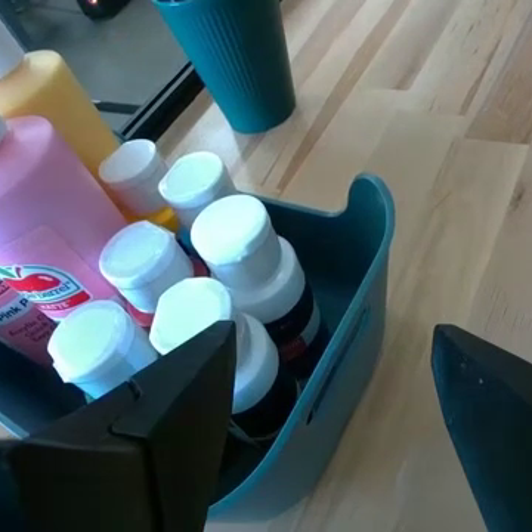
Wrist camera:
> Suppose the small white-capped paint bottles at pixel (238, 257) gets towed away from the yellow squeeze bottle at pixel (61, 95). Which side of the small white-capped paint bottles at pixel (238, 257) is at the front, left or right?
right
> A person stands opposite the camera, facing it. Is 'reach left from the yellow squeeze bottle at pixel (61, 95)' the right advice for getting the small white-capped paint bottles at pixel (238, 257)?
yes
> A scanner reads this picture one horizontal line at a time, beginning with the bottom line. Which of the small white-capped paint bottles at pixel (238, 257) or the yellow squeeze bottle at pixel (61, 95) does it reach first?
the small white-capped paint bottles
